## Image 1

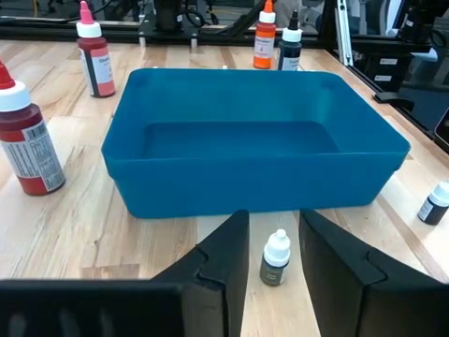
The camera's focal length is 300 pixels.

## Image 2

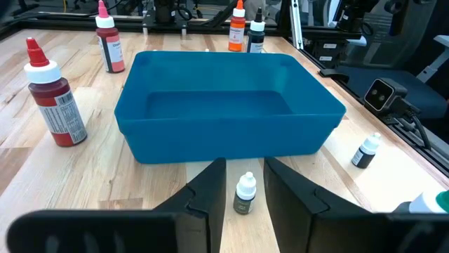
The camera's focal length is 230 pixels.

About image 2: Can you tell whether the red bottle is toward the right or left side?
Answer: left
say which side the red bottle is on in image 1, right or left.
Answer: left
